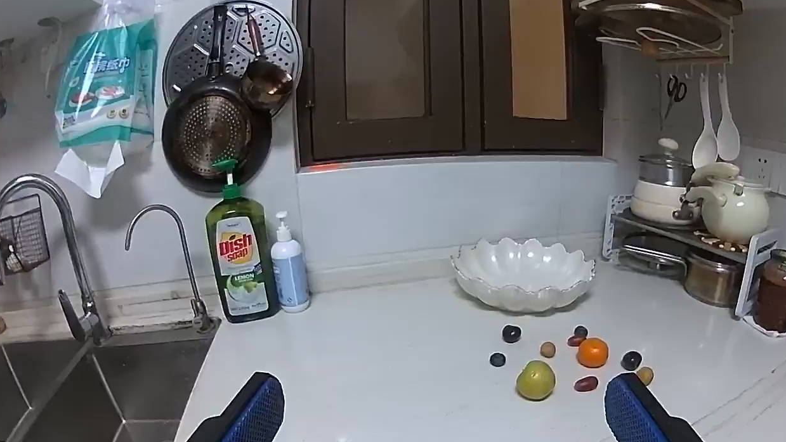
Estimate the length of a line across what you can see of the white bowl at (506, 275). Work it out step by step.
Real span ≈ 27.1 cm
Edges: (455, 272), (592, 278)
Span in the image = √((592 - 455)² + (278 - 272)²) = 137 px
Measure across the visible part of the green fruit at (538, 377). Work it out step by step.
Real span ≈ 4.9 cm
Edges: (524, 397), (548, 365)
Span in the image = √((548 - 524)² + (397 - 365)²) = 40 px
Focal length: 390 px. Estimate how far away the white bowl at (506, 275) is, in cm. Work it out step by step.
Distance = focal length × real span / span in the image = 390 × 27.1 / 137 = 77.1 cm
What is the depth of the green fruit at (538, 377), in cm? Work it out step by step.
Distance = focal length × real span / span in the image = 390 × 4.9 / 40 = 47.8 cm
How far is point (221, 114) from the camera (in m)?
0.591
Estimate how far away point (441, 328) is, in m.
0.646
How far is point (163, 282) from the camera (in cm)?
68.2
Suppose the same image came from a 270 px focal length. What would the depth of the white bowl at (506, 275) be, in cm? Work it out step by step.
Distance = focal length × real span / span in the image = 270 × 27.1 / 137 = 53.4 cm
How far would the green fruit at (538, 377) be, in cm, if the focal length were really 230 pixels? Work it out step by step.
Distance = focal length × real span / span in the image = 230 × 4.9 / 40 = 28.2 cm
